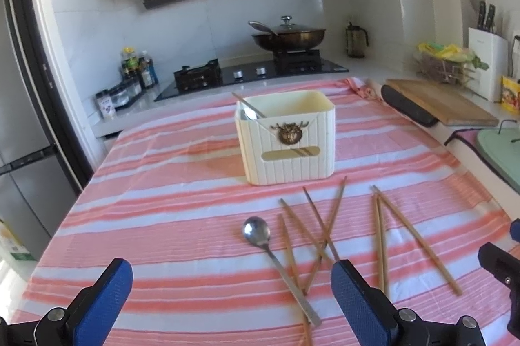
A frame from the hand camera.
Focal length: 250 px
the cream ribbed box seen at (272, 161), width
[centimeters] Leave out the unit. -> 15.5
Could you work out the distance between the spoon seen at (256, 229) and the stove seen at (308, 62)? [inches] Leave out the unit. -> 34.2
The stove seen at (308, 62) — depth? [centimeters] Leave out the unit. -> 90.9
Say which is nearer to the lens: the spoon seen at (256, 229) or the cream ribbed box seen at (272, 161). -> spoon
